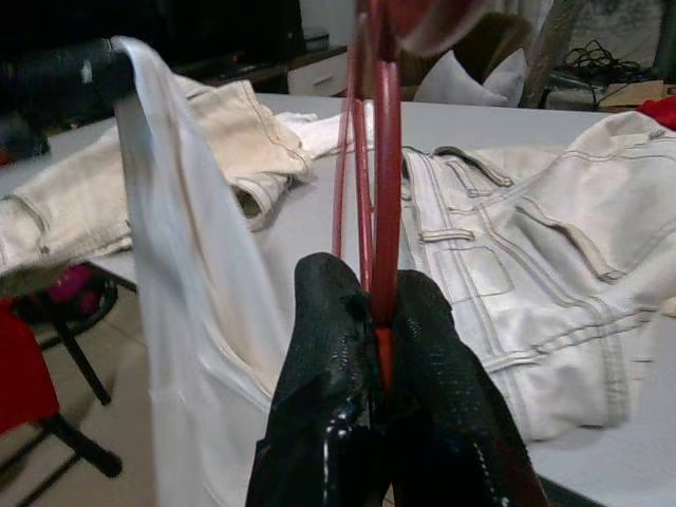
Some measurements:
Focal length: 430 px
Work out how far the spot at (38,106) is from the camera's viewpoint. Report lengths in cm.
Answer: 21.8 cm
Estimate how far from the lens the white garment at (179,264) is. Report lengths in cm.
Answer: 24.8 cm
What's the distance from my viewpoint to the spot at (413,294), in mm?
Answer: 79 mm
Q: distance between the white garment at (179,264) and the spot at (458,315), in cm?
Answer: 19.9 cm
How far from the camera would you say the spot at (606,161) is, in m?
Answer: 0.331 m
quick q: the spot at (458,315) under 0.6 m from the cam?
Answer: yes
